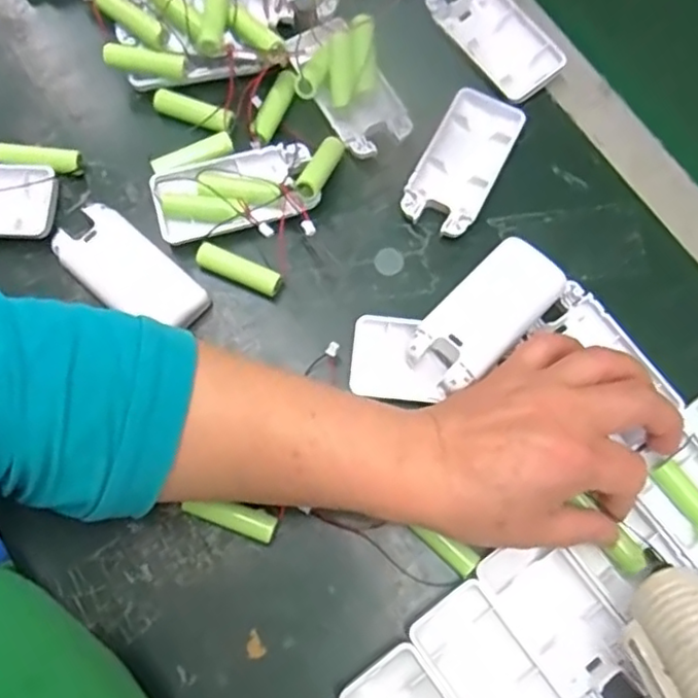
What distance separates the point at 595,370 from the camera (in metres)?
0.32

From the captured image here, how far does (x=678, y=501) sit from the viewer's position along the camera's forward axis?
13.82 inches

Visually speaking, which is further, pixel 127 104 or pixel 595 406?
pixel 127 104

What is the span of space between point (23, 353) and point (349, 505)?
0.508 ft

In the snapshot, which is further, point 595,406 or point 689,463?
point 689,463

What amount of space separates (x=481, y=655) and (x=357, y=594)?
71 millimetres

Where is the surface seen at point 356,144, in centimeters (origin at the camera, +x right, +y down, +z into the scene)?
(0.5, -12.2, 39.5)

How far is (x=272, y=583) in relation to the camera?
347 mm

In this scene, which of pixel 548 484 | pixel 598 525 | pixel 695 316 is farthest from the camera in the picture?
pixel 695 316

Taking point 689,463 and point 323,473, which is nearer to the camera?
point 323,473

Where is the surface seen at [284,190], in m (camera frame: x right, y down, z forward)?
(-0.036, -0.089, 0.375)

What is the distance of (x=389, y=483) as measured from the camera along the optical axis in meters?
0.30

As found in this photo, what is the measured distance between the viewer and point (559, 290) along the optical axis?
14.35 inches

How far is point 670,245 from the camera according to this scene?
15.63 inches

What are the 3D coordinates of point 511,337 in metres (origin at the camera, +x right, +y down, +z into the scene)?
(0.085, -0.006, 0.350)

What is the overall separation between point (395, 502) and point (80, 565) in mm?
174

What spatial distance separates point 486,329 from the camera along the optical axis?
35.1cm

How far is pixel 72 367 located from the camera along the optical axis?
280 millimetres

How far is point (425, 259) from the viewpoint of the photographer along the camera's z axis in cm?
39.1

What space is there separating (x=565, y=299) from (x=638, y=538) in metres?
0.13

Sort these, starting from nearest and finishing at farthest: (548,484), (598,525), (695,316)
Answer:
(548,484) < (598,525) < (695,316)

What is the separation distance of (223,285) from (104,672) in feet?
0.68

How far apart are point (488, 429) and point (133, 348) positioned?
16.4cm
